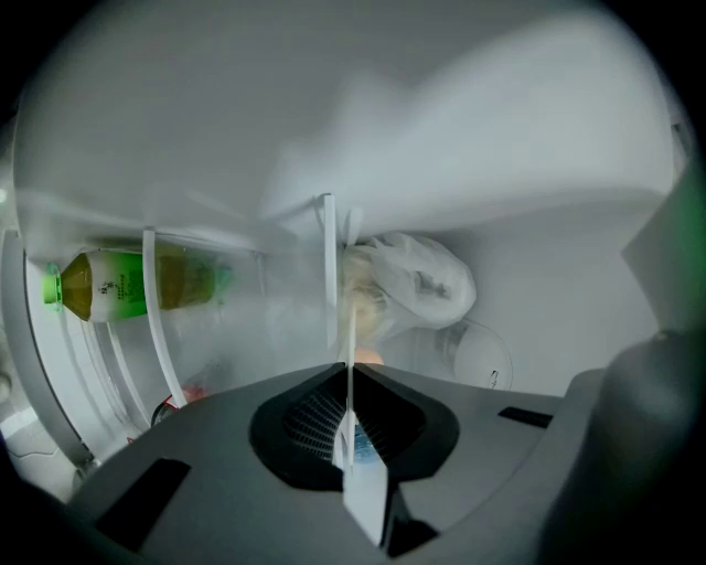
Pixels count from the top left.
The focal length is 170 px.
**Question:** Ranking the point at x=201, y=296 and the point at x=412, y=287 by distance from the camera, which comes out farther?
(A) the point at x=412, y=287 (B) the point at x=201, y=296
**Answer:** B

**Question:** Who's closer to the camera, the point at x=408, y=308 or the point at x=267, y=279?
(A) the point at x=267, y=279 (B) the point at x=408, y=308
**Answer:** B

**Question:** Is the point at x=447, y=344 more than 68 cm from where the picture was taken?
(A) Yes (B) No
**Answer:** B

